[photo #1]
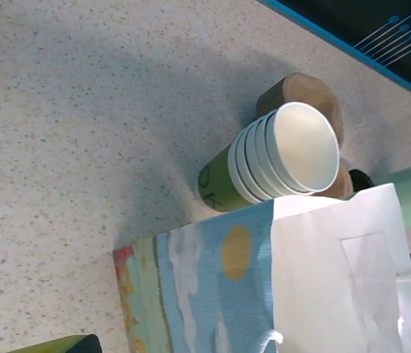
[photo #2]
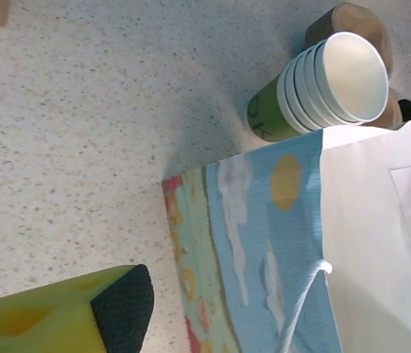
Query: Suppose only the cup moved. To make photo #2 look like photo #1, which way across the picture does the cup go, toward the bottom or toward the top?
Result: Toward the bottom
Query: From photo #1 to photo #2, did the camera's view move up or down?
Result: Down
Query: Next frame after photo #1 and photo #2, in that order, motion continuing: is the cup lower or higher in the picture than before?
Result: Higher
